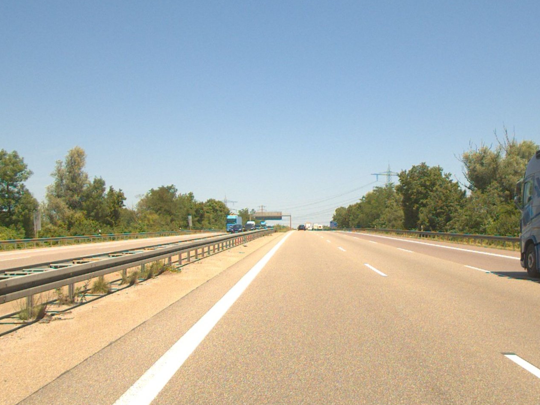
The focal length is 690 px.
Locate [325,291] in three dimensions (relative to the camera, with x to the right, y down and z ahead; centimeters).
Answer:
(124, 187, 1524)

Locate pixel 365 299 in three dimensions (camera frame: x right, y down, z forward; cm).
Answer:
(190, 184, 1360)

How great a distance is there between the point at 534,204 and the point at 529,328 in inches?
445

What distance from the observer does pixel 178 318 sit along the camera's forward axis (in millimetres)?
10911

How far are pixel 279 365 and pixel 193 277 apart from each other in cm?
1190

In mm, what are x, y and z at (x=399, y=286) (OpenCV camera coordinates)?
(3061, 1905, 16170)

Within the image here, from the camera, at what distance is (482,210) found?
64.0 m

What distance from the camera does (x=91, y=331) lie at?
31.9 feet

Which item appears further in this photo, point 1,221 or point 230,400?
point 1,221

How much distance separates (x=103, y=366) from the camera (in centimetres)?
730

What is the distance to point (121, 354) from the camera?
792 centimetres

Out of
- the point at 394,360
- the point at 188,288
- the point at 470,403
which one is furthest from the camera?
the point at 188,288

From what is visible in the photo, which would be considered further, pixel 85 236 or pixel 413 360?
pixel 85 236

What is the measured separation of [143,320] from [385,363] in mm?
4634

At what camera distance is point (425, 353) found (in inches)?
310

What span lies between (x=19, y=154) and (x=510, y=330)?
7163 centimetres

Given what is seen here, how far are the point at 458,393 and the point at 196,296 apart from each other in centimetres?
863

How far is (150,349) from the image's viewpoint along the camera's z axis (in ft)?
27.0

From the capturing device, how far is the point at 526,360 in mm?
7579

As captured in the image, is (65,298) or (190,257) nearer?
(65,298)

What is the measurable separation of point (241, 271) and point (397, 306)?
8701mm

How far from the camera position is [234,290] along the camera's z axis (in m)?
15.2

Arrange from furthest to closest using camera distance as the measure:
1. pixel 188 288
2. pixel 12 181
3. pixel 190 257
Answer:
1. pixel 12 181
2. pixel 190 257
3. pixel 188 288
